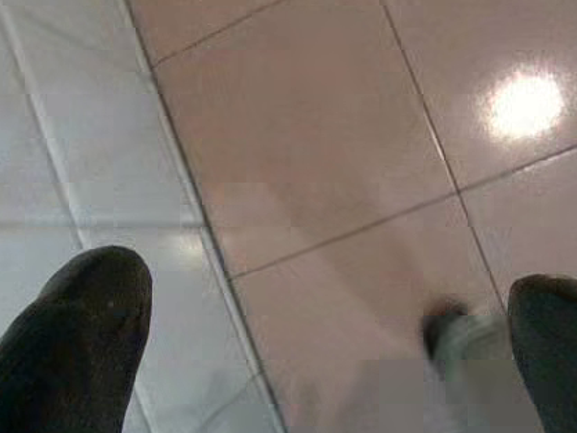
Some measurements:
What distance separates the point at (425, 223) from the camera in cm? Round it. 61
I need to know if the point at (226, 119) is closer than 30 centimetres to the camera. no
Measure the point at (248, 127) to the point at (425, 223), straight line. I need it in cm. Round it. 23
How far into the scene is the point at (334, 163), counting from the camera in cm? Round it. 64
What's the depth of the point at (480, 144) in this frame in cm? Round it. 60
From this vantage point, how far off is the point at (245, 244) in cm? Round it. 66
